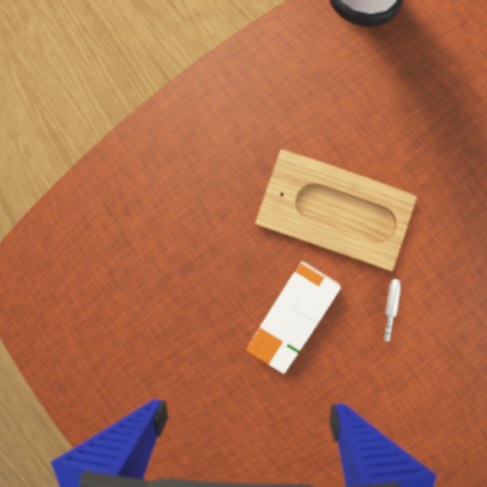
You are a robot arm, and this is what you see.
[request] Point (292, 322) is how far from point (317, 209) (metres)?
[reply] 0.122 m.
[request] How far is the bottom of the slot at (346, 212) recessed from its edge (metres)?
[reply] 0.013 m.
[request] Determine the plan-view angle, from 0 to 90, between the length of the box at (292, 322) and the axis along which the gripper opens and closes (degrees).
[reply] 59°.
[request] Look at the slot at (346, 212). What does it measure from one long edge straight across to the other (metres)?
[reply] 0.039 m.
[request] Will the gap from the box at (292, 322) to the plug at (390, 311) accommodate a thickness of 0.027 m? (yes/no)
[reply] Yes.
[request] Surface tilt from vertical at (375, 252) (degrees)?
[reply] 90°.
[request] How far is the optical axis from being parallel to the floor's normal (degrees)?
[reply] 10°.
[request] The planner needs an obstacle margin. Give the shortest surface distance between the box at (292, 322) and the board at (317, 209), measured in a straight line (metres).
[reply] 0.021 m.
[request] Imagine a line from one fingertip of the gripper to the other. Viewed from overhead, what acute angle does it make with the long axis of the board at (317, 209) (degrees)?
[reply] 19°.
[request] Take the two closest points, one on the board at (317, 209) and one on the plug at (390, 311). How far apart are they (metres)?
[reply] 0.010 m.
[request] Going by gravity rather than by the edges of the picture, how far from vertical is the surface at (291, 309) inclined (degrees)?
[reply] 90°.
